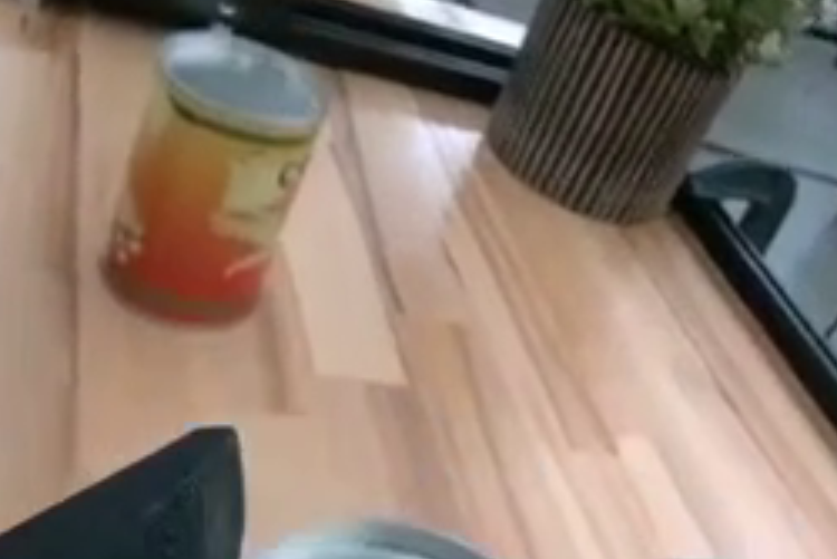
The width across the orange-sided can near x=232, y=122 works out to 6.0 centimeters.
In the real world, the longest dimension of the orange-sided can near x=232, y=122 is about 11.3 centimeters.
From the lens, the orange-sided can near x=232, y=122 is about 39.0 centimeters away.
